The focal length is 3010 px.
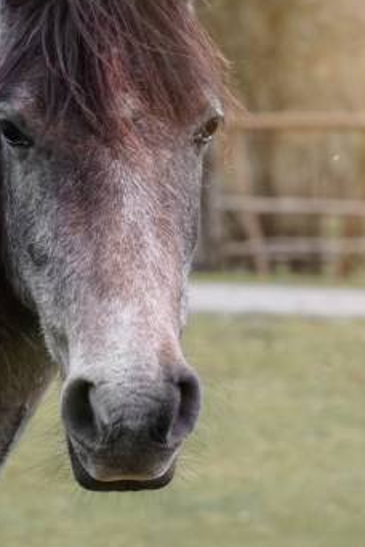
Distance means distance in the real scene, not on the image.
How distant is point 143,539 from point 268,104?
26621 millimetres

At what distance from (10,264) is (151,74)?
55 cm

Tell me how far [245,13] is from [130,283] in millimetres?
33157

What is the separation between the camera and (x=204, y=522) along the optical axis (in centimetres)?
1603

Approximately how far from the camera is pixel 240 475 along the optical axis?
17876mm

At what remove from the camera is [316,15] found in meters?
38.8

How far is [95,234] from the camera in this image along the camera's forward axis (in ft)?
17.8

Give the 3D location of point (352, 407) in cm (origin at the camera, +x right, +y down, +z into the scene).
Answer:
(121, 95, 2142)

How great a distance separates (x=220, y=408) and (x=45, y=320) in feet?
48.1

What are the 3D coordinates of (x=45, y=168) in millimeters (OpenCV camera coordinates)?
(-255, -195, 5610)

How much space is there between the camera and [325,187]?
38657 mm

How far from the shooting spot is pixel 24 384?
6490 millimetres

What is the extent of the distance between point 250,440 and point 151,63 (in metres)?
13.9

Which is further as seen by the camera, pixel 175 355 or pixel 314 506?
pixel 314 506

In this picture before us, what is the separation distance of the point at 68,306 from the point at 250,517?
35.7 feet

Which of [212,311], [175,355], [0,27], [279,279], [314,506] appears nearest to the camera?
[175,355]

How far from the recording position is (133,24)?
5811 millimetres

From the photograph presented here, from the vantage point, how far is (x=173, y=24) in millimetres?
5925

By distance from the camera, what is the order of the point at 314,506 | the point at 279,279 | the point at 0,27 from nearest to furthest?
the point at 0,27 → the point at 314,506 → the point at 279,279

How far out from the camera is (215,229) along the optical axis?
1533 inches

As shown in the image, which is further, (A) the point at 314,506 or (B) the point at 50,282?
(A) the point at 314,506

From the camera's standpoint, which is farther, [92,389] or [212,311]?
[212,311]

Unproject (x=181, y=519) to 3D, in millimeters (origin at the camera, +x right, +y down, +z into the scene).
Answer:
(-4, 1317, 16157)
